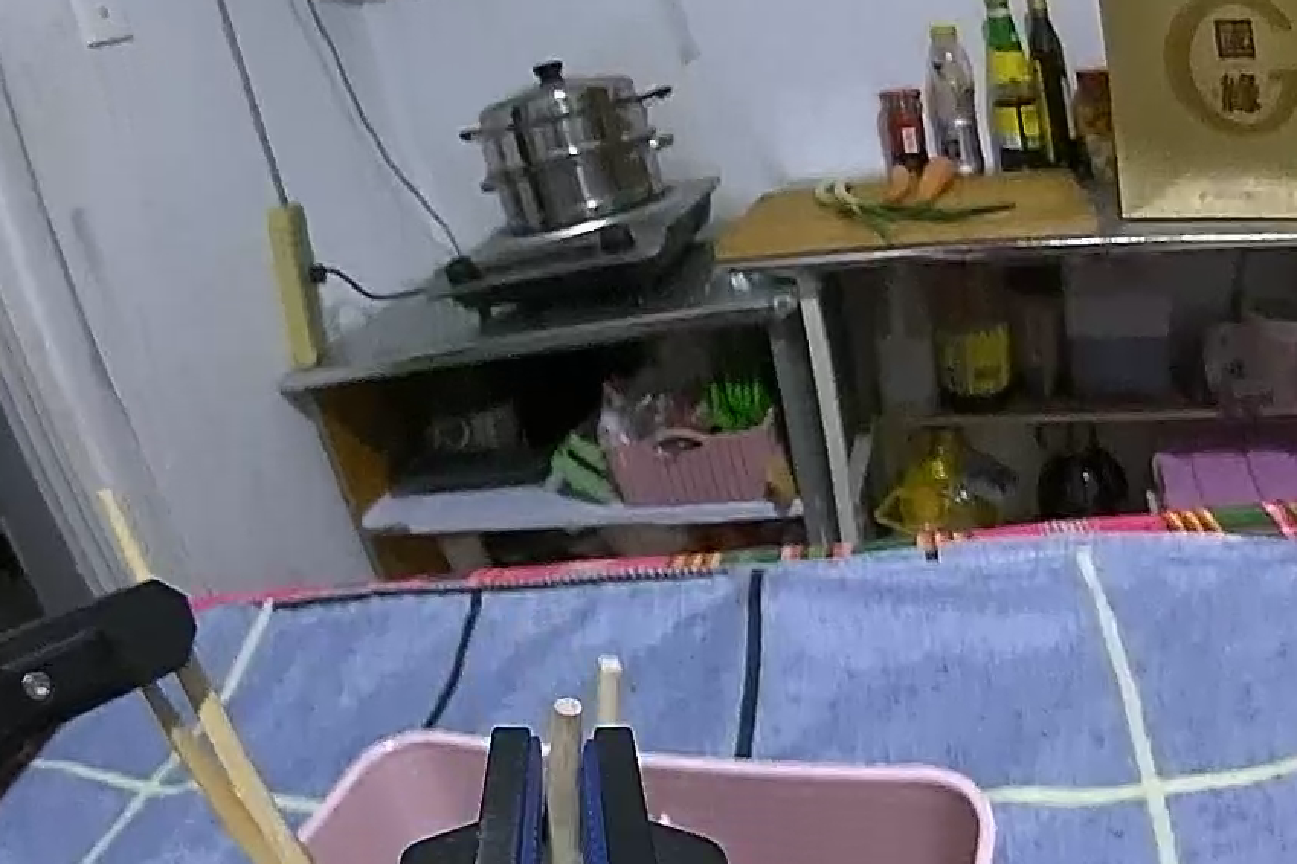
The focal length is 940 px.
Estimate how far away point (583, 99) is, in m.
1.146
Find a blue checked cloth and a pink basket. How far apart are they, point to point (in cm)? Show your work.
Blue checked cloth: pixel (1282, 844), depth ≈ 24.0 cm
Pink basket: pixel (679, 466), depth ≈ 117.8 cm
Offset in the image plane ≈ 20.6 cm
Depth offset = 117.8 - 24.0 = 93.8 cm
Distance = √(offset in the image plane² + depth offset²) = √(20.6² + 93.8²) = 96.0 cm
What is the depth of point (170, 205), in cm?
112.9
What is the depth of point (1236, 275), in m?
1.073
